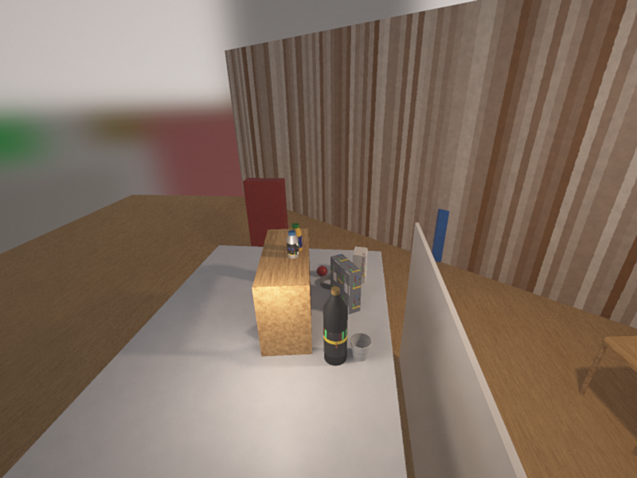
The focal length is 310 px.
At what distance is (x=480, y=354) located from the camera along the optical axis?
2364 millimetres

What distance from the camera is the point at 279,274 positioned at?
114.3 cm

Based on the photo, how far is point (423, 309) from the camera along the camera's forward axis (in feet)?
5.158

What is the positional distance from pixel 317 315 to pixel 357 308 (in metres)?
0.185

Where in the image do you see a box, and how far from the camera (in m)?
(361, 260), 1.589 m

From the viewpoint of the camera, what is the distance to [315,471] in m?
0.835

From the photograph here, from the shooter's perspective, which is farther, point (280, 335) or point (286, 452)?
point (280, 335)

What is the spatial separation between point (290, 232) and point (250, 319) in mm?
473

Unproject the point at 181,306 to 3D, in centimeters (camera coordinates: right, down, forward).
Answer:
(-66.3, 32.5, 150.3)

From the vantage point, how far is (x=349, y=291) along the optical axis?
1.363 metres

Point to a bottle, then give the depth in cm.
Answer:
(335, 328), 107.9 cm

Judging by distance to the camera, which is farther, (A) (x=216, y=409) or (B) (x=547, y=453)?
(B) (x=547, y=453)

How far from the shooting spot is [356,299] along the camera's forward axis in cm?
140.2

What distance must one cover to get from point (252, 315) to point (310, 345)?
14.55 inches

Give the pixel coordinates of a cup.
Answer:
(361,342)

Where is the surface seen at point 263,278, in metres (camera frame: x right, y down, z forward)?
(-0.196, 0.142, 1.121)

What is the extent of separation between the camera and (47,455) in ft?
2.916

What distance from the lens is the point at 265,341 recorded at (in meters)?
1.173

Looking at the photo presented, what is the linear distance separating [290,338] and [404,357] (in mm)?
1247
